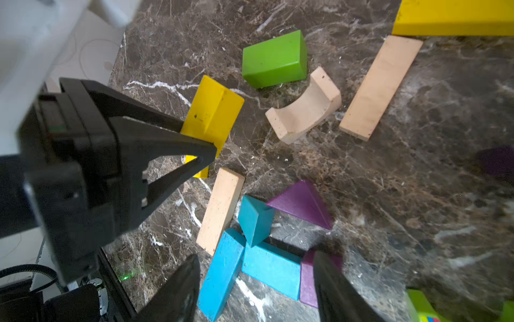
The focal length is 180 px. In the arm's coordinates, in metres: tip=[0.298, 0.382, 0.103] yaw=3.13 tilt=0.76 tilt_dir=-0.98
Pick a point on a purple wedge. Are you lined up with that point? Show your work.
Purple wedge: pixel (303, 203)
Going straight down, the gripper lands at: (300, 228)
Gap right in the image ≈ 0.011 m
Gap up in the image ≈ 0.024 m
Image right, in the arm's axes = (cos(yaw), sin(yaw)) = (cos(3.13), sin(3.13)) = (-1.000, 0.012)
Image up, in the arm's axes = (-sin(yaw), cos(yaw)) = (-0.012, -1.000)
Move = gap right × image right + gap up × image up = 0.011 × (-1.000, 0.012) + 0.024 × (-0.012, -1.000) = (-0.011, -0.024) m
New position = tip + move = (0.298, 0.382) + (-0.011, -0.024) = (0.287, 0.358) m
Length of the move = √((-0.011)² + (-0.024)²) = 0.026 m
Lined up (within 0.02 m)? 0.026 ≥ 0.02, so no
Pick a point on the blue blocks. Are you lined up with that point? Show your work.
Blue blocks: pixel (271, 267)
Going straight down, the gripper lands at: (300, 228)
Gap right in the image ≈ -0.026 m
Gap up in the image ≈ -0.033 m
Image right, in the arm's axes = (cos(yaw), sin(yaw)) = (cos(3.13), sin(3.13)) = (-1.000, 0.012)
Image up, in the arm's axes = (-sin(yaw), cos(yaw)) = (-0.012, -1.000)
Move = gap right × image right + gap up × image up = -0.026 × (-1.000, 0.012) + (-0.033) × (-0.012, -1.000) = (0.026, 0.033) m
New position = tip + move = (0.298, 0.382) + (0.026, 0.033) = (0.324, 0.415) m
Length of the move = √(0.026² + 0.033²) = 0.042 m
Lined up (within 0.02 m)? 0.042 ≥ 0.02, so no
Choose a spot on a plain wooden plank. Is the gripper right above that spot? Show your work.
Plain wooden plank: pixel (381, 86)
Going straight down, the gripper lands at: (300, 228)
Gap right in the image ≈ 0.071 m
Gap up in the image ≈ 0.110 m
Image right, in the arm's axes = (cos(yaw), sin(yaw)) = (cos(3.13), sin(3.13)) = (-1.000, 0.012)
Image up, in the arm's axes = (-sin(yaw), cos(yaw)) = (-0.012, -1.000)
Move = gap right × image right + gap up × image up = 0.071 × (-1.000, 0.012) + 0.110 × (-0.012, -1.000) = (-0.072, -0.109) m
New position = tip + move = (0.298, 0.382) + (-0.072, -0.109) = (0.226, 0.273) m
Length of the move = √((-0.072)² + (-0.109)²) = 0.131 m
Lined up (within 0.02 m)? 0.131 ≥ 0.02, so no
